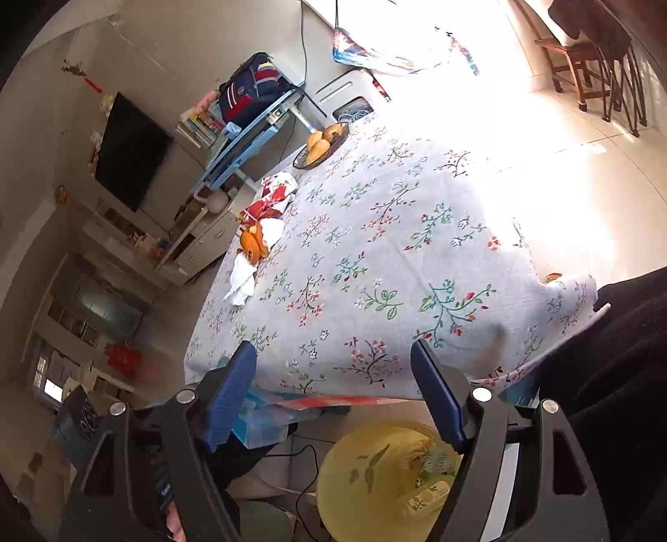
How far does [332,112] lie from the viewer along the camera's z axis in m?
1.086

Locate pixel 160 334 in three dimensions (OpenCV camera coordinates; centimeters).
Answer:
(-197.9, 62.7, 238.9)

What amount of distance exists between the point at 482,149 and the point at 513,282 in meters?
0.156

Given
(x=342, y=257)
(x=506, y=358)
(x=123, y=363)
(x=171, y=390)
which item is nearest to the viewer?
(x=506, y=358)

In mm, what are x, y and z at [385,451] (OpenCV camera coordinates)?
(94, 308, 379)

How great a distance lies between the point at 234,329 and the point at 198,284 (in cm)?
214.3

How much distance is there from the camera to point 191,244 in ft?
6.128

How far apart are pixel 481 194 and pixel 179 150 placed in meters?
2.093

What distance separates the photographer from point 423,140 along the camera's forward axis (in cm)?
26.4

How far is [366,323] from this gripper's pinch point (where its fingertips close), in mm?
53

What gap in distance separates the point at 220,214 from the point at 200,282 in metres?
0.857

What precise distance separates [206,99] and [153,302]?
3.694 metres

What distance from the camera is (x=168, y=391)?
1.509m

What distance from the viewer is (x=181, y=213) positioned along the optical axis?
177.3cm

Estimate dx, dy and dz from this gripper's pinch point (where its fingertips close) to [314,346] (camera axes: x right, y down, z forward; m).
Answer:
(-0.016, 0.017, 0.070)

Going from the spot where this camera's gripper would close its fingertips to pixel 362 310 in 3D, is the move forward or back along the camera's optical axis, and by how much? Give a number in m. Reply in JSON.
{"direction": "forward", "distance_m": 0.058}

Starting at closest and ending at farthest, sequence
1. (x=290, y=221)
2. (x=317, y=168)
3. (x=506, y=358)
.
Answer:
1. (x=506, y=358)
2. (x=290, y=221)
3. (x=317, y=168)

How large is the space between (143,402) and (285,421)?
250.6cm

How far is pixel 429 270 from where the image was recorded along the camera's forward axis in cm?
16.4

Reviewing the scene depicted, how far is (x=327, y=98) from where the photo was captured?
1.019m

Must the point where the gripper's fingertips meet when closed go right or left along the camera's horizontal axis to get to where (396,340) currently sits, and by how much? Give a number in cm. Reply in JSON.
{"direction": "right", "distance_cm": 3.8}

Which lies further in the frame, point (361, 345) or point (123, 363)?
point (123, 363)

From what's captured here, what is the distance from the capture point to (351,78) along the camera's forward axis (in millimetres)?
923

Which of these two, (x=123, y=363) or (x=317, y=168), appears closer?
(x=317, y=168)

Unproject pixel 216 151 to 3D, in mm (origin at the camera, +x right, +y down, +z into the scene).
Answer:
(-630, -691, 1154)

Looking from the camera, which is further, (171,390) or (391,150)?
(171,390)

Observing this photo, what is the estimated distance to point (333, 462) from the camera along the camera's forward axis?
12.06 inches
